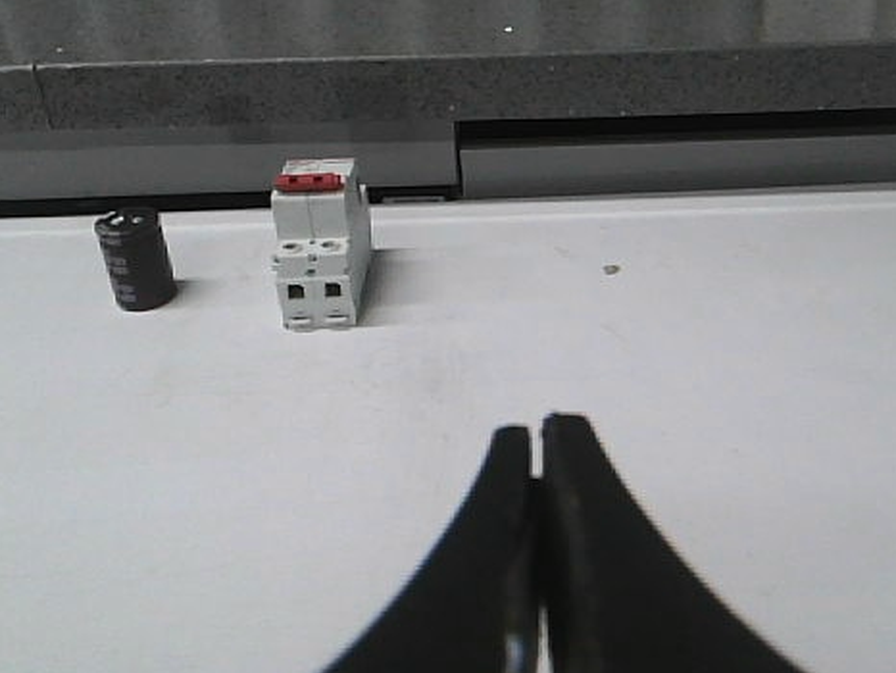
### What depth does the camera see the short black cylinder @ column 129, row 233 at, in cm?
About 47 cm.

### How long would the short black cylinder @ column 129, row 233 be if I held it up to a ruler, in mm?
About 52 mm.

